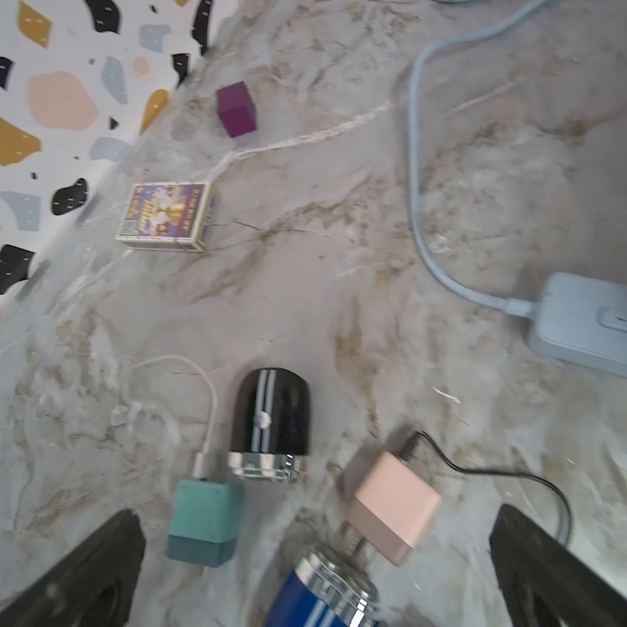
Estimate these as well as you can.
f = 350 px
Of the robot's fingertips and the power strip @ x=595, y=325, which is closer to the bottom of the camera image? the robot's fingertips
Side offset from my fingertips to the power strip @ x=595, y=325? right by 16.2 cm
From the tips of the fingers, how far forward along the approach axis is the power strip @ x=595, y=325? around 11.9 cm
